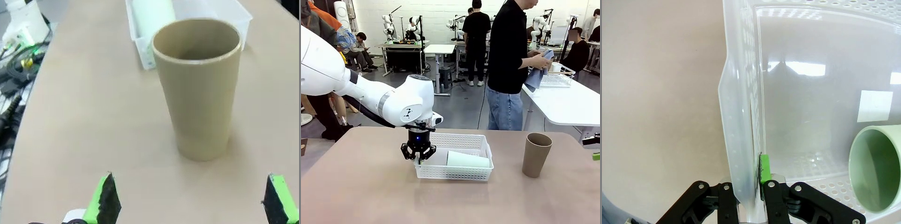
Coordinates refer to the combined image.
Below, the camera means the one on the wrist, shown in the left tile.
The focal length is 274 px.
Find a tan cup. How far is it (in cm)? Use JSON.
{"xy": [197, 99], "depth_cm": 25.4}
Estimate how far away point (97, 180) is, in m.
0.325
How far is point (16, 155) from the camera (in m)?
0.357
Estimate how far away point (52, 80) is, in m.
0.487
